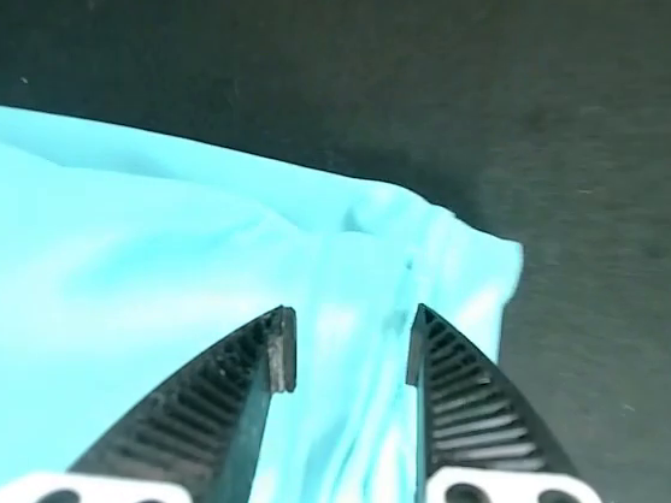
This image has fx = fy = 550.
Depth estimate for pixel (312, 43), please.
Roughly 15.4 centimeters.

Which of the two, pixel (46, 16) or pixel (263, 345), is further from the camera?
Pixel (46, 16).

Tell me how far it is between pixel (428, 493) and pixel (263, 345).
Roughly 5.0 centimeters.

